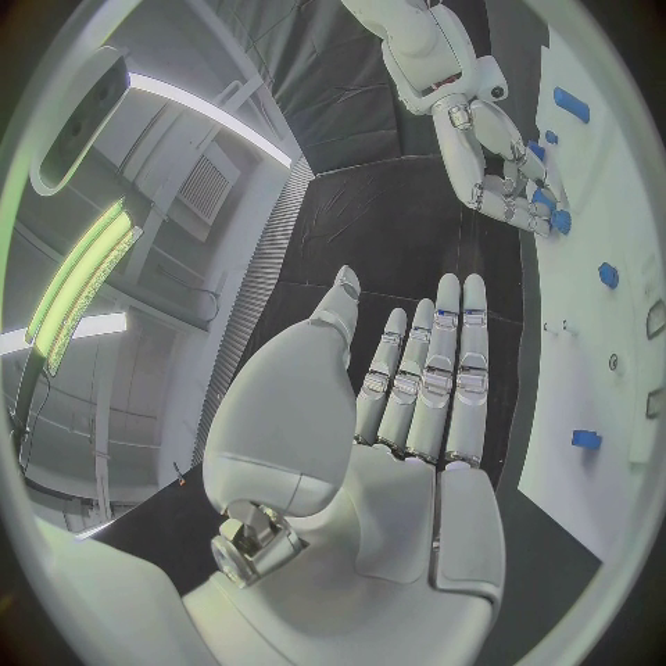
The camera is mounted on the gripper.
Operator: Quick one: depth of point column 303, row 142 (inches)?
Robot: About 42.4 in
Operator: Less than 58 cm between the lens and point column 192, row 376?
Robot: No
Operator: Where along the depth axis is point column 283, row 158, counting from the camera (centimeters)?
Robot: About 147.3 cm
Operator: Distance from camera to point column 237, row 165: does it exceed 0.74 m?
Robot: Yes
